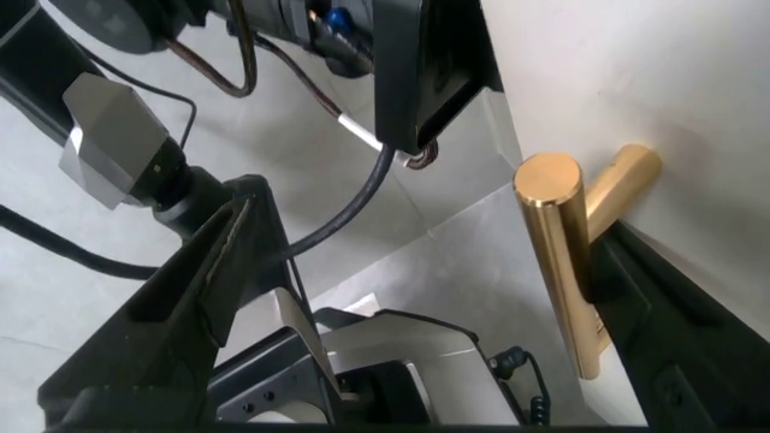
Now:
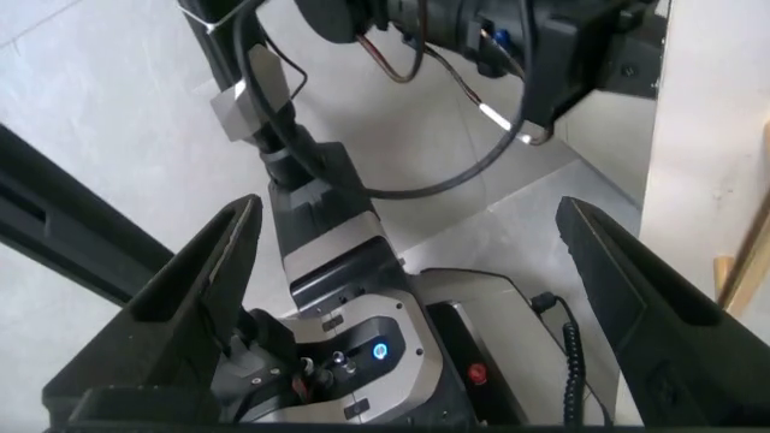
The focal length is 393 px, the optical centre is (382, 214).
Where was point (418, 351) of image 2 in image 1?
out of view
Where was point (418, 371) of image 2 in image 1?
out of view
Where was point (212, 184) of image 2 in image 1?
[125, 218]
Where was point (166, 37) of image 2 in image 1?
hidden
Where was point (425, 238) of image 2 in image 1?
[392, 252]
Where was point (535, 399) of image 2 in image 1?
out of view
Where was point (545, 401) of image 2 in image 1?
out of view
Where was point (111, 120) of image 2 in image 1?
out of view
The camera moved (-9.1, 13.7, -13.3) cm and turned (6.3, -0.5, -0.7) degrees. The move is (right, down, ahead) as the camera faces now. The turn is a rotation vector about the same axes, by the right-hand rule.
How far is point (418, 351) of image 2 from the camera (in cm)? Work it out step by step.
Same point in image 1: out of view, so can't triangulate
Depth by eye ≈ 44.2 cm
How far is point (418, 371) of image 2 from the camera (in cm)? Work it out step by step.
Same point in image 1: out of view, so can't triangulate
Depth by eye ≈ 42.7 cm
